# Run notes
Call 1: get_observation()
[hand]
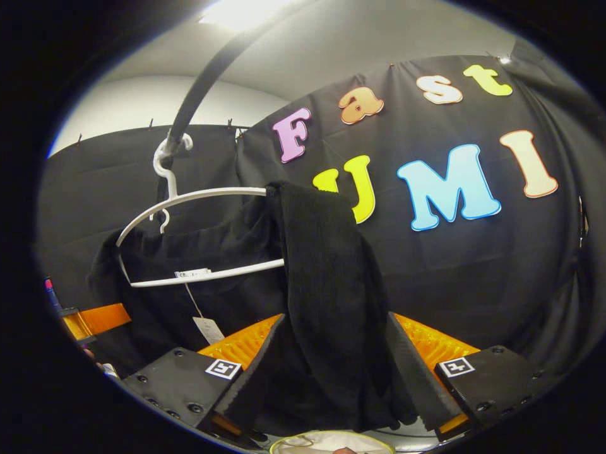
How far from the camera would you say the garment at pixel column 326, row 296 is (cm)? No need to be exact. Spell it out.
fifteen centimetres
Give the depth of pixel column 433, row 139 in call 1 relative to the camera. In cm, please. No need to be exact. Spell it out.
fifty-seven centimetres
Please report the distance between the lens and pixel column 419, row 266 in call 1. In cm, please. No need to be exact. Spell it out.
sixty-two centimetres
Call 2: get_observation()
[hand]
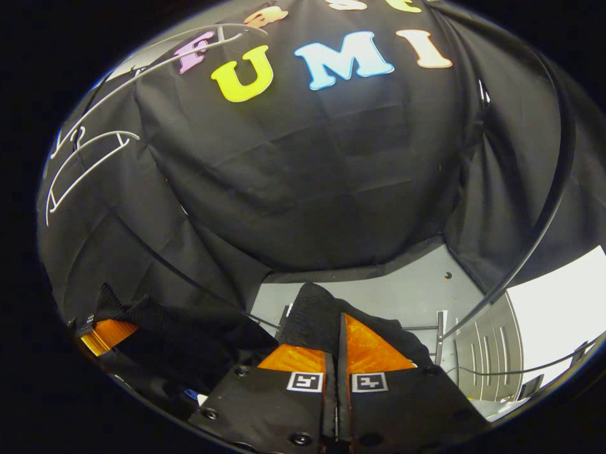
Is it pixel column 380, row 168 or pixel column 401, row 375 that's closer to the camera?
pixel column 401, row 375
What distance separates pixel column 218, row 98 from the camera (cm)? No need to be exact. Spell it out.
sixty-seven centimetres
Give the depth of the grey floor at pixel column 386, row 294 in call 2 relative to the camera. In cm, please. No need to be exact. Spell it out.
eighty-two centimetres
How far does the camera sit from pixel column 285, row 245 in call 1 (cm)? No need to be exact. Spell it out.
seventeen centimetres
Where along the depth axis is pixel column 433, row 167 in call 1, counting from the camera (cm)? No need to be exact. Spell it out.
fifty-eight centimetres
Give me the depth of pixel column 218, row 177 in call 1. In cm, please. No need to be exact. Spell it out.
one hundred twenty-eight centimetres
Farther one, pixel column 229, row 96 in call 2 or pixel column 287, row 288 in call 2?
pixel column 287, row 288 in call 2
